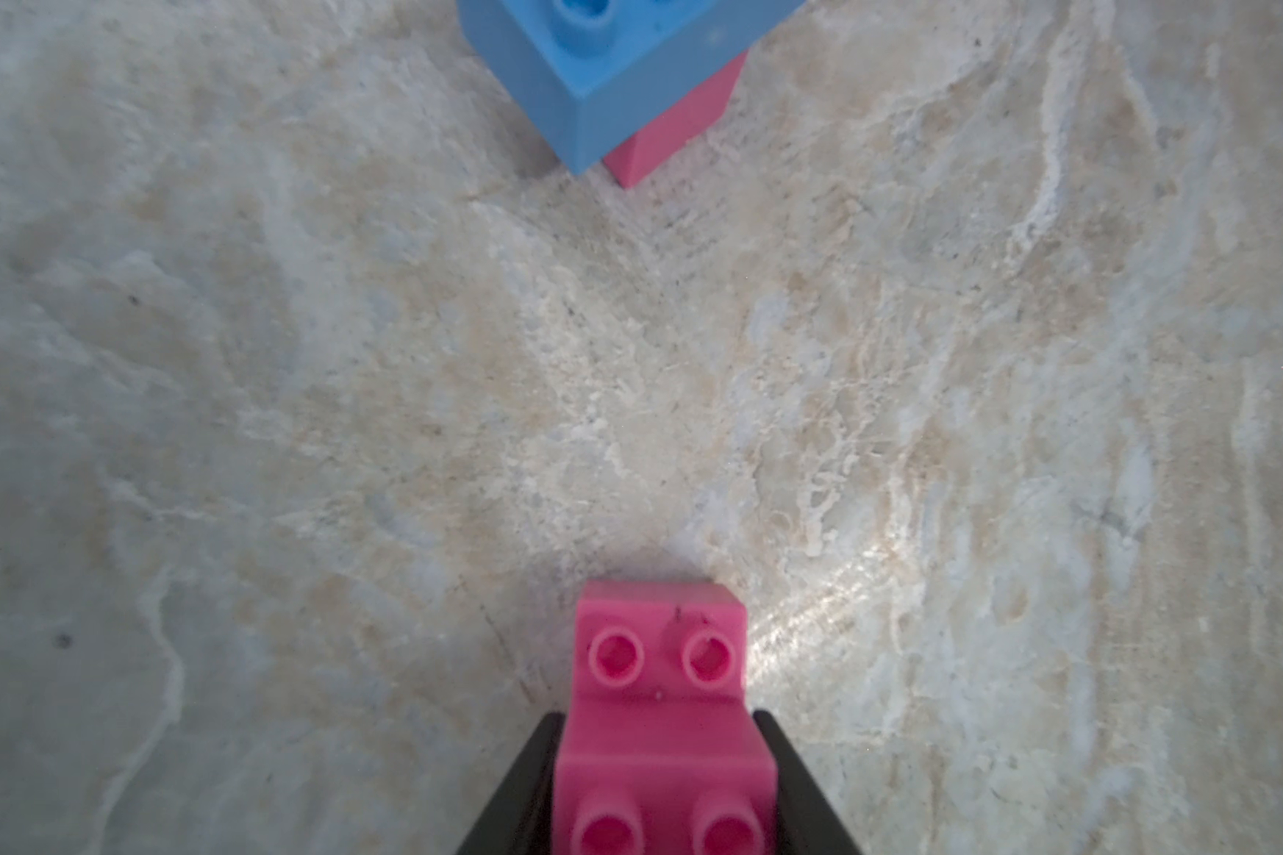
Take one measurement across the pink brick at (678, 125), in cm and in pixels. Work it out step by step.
Physical span ≈ 3.3 cm
Edges: (613, 175), (736, 82)
Span in pixels = √((736 − 613)² + (175 − 82)²) = 154 px
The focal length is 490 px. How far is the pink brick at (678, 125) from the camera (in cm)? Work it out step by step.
Depth = focal length × physical span ÷ span in pixels = 490 × 3.3 ÷ 154 = 10.5 cm
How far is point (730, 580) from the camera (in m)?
0.114
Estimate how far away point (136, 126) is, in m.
0.099
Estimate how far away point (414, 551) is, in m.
0.103
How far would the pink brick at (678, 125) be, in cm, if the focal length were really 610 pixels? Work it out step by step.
Depth = focal length × physical span ÷ span in pixels = 610 × 3.3 ÷ 154 = 13.1 cm
